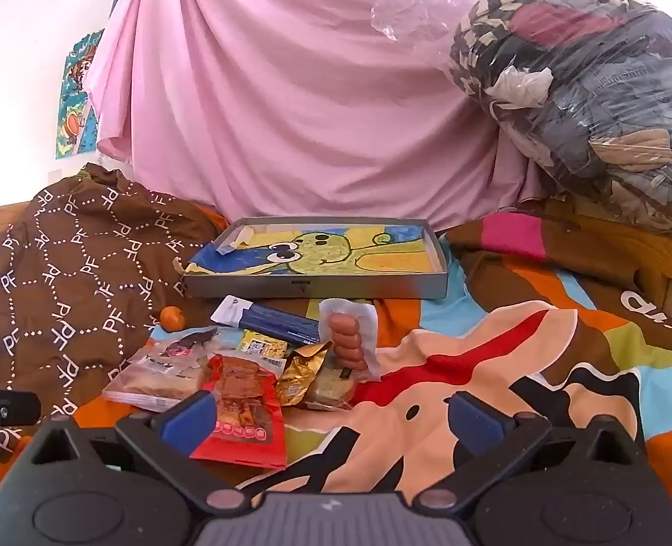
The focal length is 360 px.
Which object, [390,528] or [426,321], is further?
[426,321]

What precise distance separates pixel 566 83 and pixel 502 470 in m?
0.516

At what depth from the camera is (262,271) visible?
0.542 metres

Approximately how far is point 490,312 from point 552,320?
0.258 feet

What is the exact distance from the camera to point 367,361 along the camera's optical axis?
0.352m

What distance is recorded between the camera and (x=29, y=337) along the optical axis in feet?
0.996

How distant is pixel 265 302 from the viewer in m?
0.465

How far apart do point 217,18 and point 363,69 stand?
1.162 ft

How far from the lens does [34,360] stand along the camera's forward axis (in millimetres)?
293

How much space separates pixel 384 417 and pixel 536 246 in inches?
12.02

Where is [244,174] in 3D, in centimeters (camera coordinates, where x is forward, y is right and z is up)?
(69.0, -18.0, 19.8)

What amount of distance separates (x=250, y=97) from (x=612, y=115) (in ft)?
2.106

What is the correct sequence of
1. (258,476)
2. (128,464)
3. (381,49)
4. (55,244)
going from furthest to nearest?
(381,49) → (55,244) → (258,476) → (128,464)

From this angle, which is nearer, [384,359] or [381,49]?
[384,359]

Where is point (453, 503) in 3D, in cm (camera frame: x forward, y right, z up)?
(5.0, 2.0, -3.9)

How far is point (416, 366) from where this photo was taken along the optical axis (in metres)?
0.362

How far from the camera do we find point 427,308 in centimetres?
42.8

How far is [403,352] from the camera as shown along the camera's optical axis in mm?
380

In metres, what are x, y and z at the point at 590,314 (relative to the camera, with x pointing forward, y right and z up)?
(0.270, 0.232, -0.032)

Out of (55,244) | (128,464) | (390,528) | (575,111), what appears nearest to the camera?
(390,528)

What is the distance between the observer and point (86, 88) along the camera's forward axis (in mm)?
594

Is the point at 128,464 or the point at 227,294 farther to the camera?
the point at 227,294

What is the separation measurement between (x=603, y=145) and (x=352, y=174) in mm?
445
